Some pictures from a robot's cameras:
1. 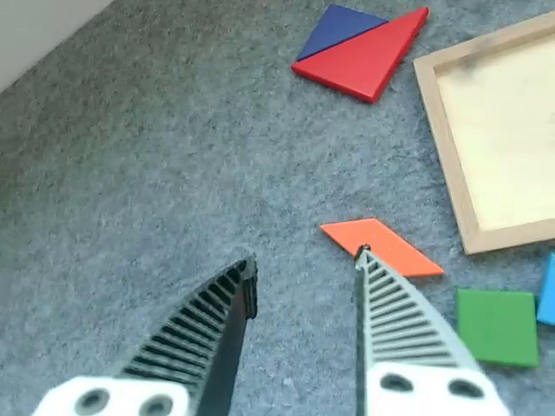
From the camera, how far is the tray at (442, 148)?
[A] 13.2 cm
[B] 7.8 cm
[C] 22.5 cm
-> C
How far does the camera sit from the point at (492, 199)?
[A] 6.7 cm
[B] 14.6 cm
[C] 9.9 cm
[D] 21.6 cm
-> D
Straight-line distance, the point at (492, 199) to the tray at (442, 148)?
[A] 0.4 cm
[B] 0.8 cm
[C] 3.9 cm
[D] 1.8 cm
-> C
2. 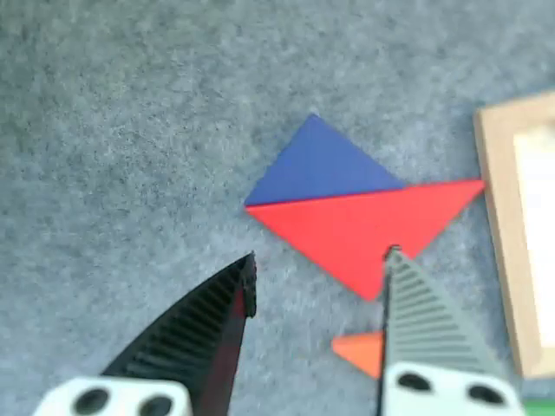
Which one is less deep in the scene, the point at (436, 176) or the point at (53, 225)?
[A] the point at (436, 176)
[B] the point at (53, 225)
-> A
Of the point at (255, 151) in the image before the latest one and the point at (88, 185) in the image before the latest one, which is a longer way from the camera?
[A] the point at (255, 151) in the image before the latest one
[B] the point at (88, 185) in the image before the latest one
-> B
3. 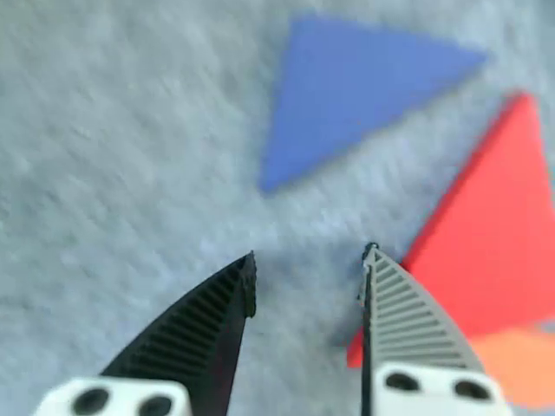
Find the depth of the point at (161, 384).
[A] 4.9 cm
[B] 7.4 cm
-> B
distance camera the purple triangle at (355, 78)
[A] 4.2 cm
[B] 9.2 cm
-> B
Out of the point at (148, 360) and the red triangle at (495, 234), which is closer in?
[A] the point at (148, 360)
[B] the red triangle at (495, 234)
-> A
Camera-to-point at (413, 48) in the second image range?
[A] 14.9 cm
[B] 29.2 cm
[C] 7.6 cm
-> A
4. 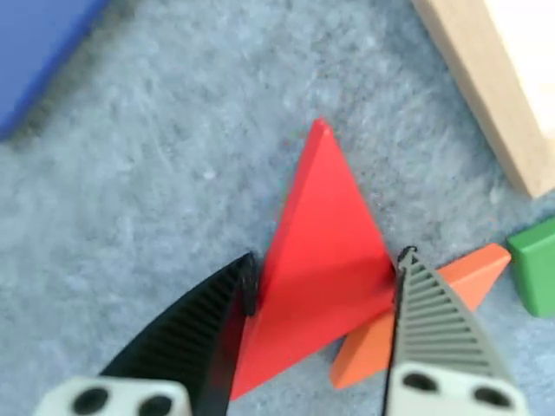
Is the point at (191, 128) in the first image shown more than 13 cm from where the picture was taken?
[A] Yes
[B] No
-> A
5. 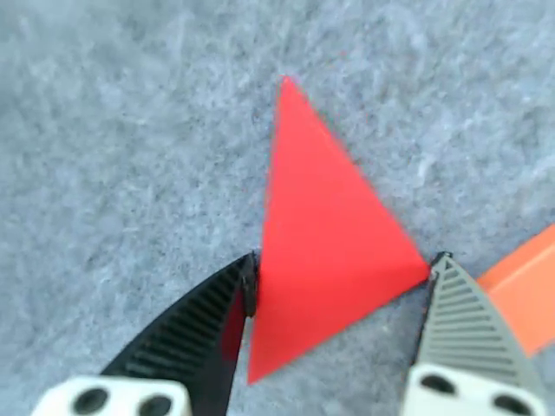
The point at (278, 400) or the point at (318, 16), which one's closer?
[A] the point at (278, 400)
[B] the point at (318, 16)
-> B
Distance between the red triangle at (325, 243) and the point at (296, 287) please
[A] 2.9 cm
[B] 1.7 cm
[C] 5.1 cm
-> B
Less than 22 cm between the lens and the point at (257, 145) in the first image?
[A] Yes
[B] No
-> B
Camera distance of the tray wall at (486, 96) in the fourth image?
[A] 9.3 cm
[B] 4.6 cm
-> A
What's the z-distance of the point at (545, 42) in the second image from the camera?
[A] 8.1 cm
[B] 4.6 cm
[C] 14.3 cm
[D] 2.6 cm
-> C
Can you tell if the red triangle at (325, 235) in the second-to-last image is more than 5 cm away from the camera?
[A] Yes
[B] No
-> A
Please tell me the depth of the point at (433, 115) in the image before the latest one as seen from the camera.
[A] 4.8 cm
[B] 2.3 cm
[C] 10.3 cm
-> C
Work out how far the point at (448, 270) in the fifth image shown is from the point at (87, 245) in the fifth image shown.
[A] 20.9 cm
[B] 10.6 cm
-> B
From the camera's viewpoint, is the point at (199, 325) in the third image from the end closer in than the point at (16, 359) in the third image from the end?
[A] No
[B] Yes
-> B
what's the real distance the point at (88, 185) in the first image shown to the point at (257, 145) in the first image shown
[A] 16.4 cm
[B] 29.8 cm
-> A
